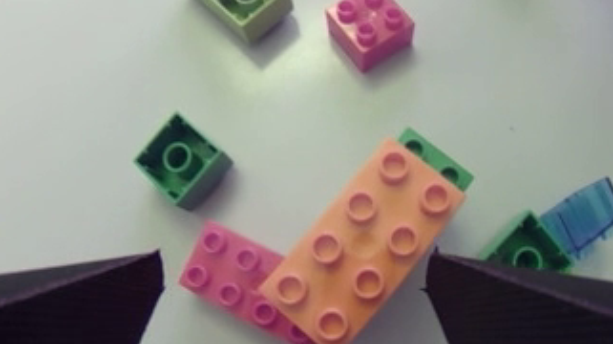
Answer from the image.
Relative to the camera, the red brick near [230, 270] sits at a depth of 17.1 centimeters.
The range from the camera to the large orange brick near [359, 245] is 12.7 centimeters.
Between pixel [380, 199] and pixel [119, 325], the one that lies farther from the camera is pixel [380, 199].
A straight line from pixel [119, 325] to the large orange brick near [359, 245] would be 7.1 centimeters long.
